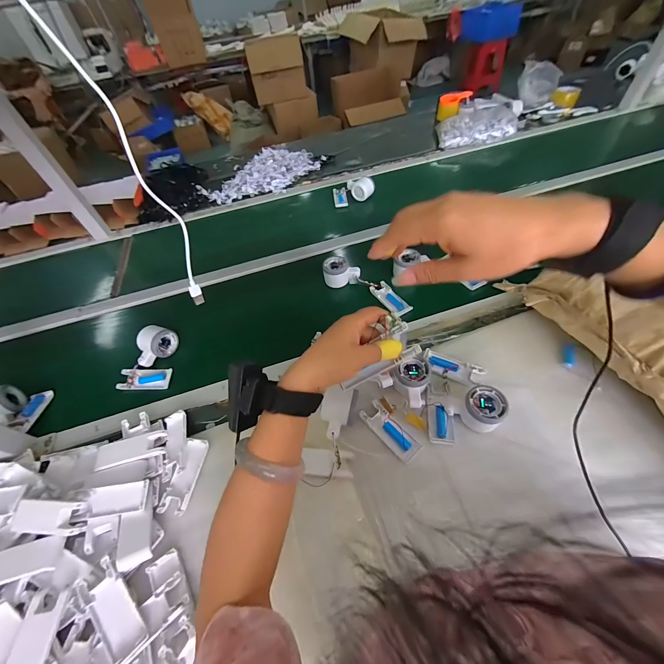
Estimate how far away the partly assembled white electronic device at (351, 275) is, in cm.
65.9
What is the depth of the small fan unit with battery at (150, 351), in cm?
58.1
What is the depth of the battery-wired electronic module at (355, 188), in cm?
93.2
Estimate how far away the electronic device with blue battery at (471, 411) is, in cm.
44.7
